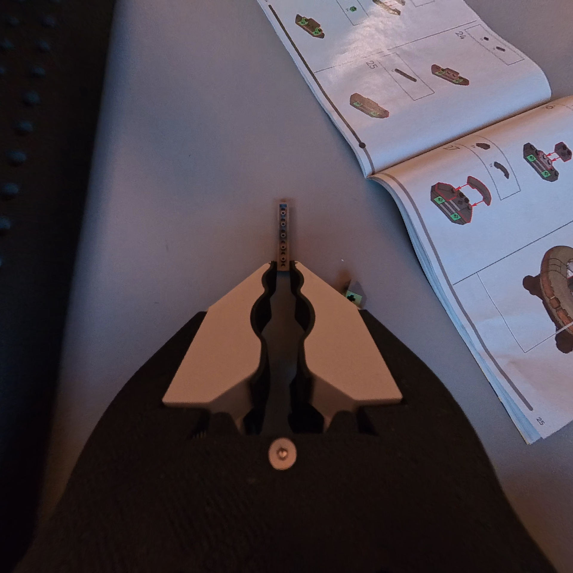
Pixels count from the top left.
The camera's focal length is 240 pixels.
point [387, 200] depth (mm) = 171
point [215, 97] depth (mm) = 183
point [75, 320] depth (mm) = 141
point [289, 238] depth (mm) = 159
point [568, 160] depth (mm) = 168
point [551, 380] depth (mm) = 145
